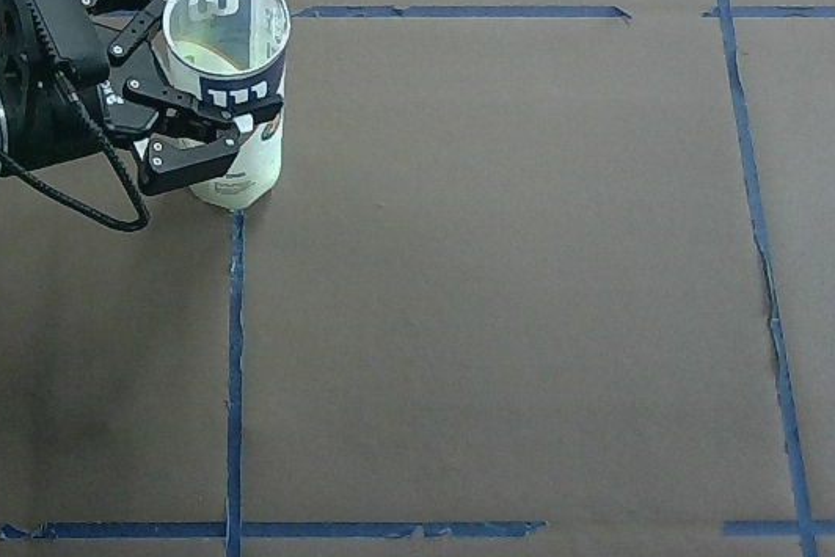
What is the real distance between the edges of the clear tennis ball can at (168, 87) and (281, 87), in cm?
7.0
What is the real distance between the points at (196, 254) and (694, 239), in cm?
37.6
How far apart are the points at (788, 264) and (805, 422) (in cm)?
11.6
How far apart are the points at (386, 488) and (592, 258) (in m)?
0.232
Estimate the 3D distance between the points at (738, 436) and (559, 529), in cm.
14.8
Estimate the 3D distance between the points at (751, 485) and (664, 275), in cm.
15.6
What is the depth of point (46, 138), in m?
0.602
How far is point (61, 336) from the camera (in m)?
0.803
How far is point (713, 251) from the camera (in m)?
0.827
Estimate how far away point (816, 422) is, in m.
0.787
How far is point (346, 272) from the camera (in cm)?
82.2
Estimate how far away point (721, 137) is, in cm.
85.9
